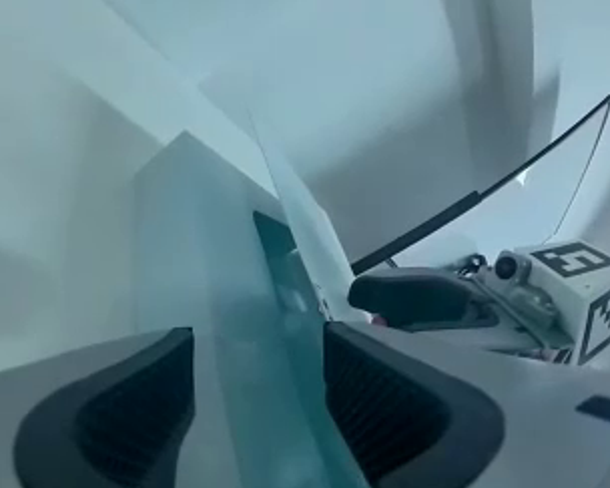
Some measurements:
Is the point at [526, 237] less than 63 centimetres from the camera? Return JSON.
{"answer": false}

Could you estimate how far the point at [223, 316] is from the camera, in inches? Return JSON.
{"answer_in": 5.6}

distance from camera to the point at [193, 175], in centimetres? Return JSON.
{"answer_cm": 17.5}

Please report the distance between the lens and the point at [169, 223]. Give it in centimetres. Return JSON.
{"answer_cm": 17.1}

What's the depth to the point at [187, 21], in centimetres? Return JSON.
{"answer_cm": 33.2}

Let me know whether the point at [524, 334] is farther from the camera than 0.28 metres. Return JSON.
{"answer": false}

